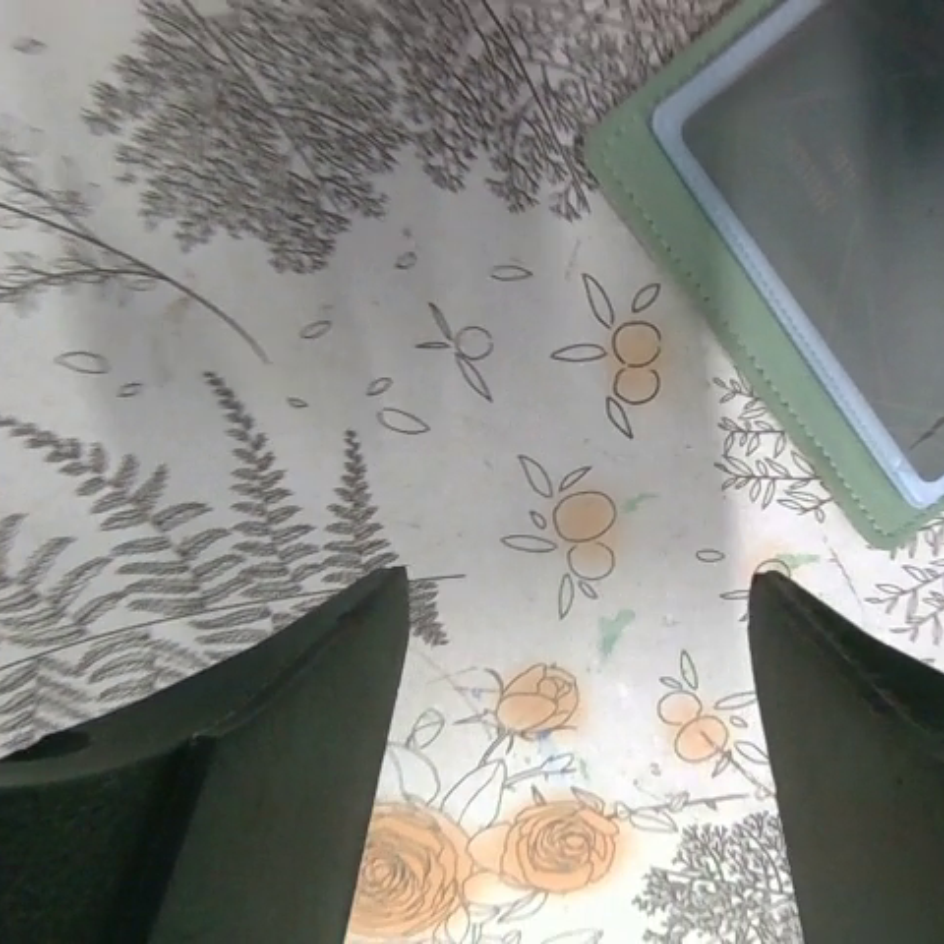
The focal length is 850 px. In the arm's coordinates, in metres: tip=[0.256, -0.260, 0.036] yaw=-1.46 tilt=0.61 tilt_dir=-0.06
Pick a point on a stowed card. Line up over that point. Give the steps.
Stowed card: pixel (840, 132)
Where the gripper would land: (565, 535)
Offset right in the image ≈ 0.050 m
Offset up in the image ≈ 0.079 m
Image right, in the arm's axes = (cos(yaw), sin(yaw)) = (cos(-1.46), sin(-1.46)) = (0.111, -0.994)
Image up, in the arm's axes = (-sin(yaw), cos(yaw)) = (0.994, 0.111)
Move = offset right × image right + offset up × image up = 0.050 × (0.111, -0.994) + 0.079 × (0.994, 0.111) = (0.084, -0.041) m
Target = tip + move = (0.256, -0.260) + (0.084, -0.041) = (0.340, -0.301) m
Length of the move = √(0.084² + (-0.041)²) = 0.093 m
Lined up before moving (within 0.02 m)? 0.093 ≥ 0.02, so no
